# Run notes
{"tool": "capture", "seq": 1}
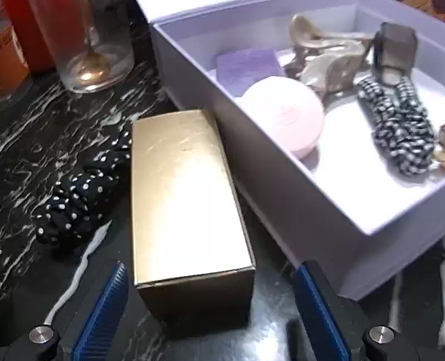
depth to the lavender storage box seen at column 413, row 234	12.3 cm.
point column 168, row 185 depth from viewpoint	14.6 cm.
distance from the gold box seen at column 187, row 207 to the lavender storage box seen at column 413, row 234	9.3 cm.
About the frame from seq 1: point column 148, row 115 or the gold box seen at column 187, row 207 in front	The gold box seen at column 187, row 207.
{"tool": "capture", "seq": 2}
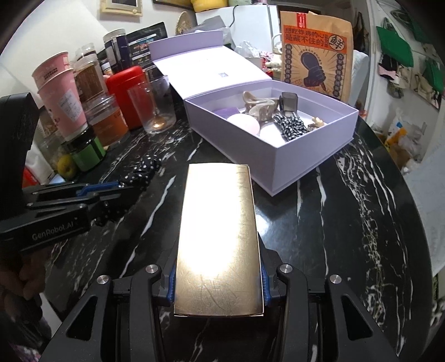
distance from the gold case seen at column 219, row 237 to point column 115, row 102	36.0 cm.
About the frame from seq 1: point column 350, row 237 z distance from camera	10.6 cm.
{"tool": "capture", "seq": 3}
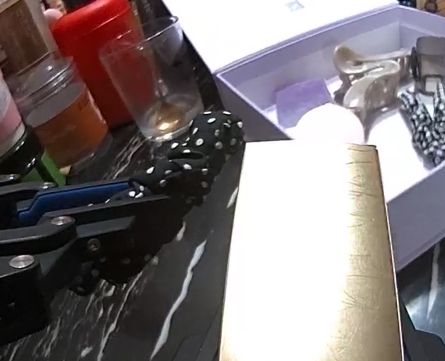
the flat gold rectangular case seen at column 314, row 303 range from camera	8.6 cm.
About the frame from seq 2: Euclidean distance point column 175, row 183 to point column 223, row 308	16.7 cm.
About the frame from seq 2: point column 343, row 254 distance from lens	11.7 cm.
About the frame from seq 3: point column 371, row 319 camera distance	8.0 cm.
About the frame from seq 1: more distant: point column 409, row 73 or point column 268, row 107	Point column 409, row 73.
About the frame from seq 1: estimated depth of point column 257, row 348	13.1 cm.
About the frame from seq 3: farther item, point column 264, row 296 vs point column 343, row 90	Point column 343, row 90.
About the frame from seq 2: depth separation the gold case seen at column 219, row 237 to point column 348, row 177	8.5 cm.
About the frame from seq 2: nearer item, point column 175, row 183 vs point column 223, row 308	Point column 223, row 308.
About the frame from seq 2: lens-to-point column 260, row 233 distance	14.9 cm.
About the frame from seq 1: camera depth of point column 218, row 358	12.9 cm.
